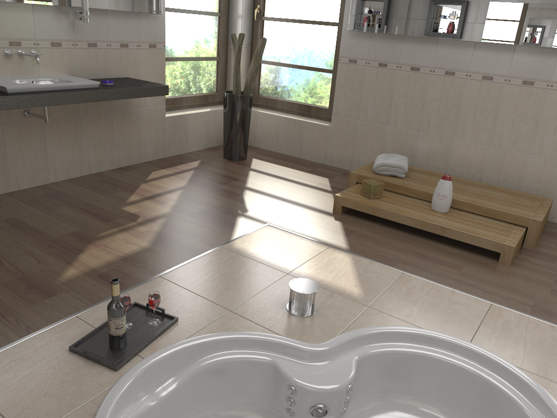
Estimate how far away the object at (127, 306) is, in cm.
211.1
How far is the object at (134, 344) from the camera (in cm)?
208.6
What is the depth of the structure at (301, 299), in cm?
237.7
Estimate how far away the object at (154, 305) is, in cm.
214.9
